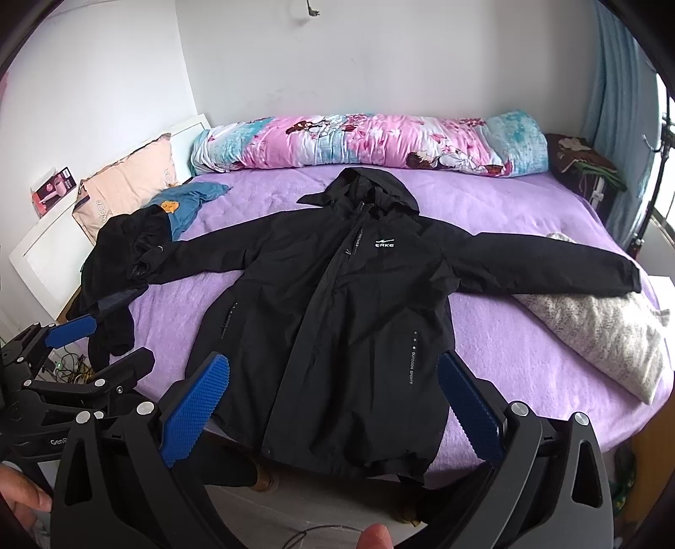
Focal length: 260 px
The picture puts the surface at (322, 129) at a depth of 107 centimetres.
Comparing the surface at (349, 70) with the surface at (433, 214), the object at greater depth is the surface at (349, 70).
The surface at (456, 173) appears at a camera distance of 100 centimetres.
